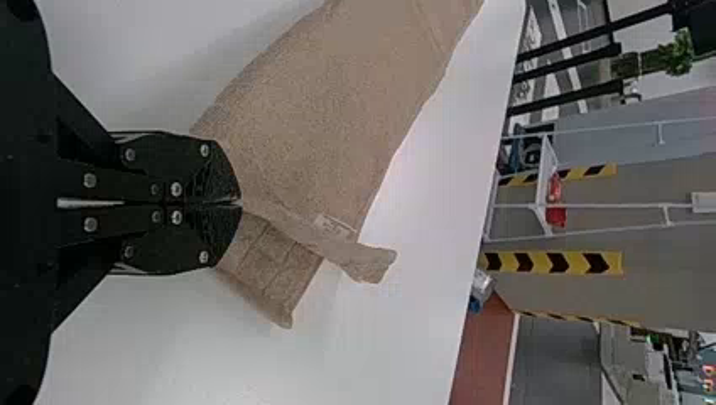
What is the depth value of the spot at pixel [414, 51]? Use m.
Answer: I'd say 0.447m.
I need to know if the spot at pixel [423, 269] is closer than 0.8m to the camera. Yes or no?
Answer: Yes.
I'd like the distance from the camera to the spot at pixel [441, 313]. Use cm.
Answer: The depth is 45.9cm.
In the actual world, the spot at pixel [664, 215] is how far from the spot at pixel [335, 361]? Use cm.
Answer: roughly 222.3cm
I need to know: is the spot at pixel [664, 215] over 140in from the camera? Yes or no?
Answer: No.
